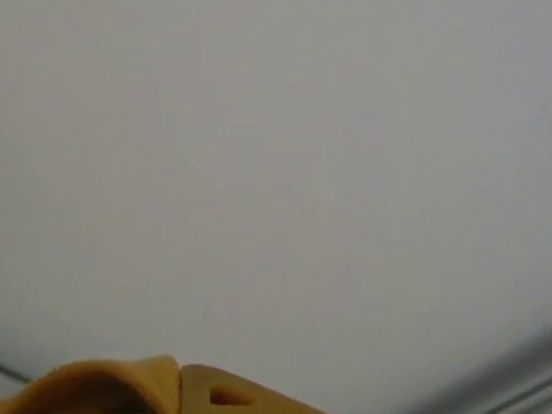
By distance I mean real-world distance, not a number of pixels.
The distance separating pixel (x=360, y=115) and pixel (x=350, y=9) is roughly 12.0 cm.
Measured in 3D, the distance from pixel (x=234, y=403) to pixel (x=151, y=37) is 52.8 cm.
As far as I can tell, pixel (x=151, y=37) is 56.8 cm from the camera.
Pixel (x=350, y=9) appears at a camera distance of 60.3 cm.
